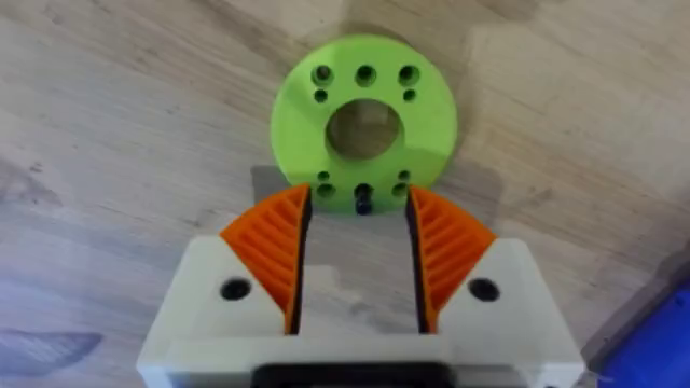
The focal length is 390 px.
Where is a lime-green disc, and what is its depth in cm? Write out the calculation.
Position in the image: (325, 84)
Opposite edges: (300, 62), (424, 186)
Size in the image = √((424 − 300)² + (186 − 62)²) = 175 px
Actual size ≈ 8.5 cm
Depth = focal length × actual size / size in the image = 390 × 8.5 / 175 = 18.9 cm
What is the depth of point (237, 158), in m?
0.213
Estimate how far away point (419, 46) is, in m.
0.191
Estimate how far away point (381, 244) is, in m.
0.240
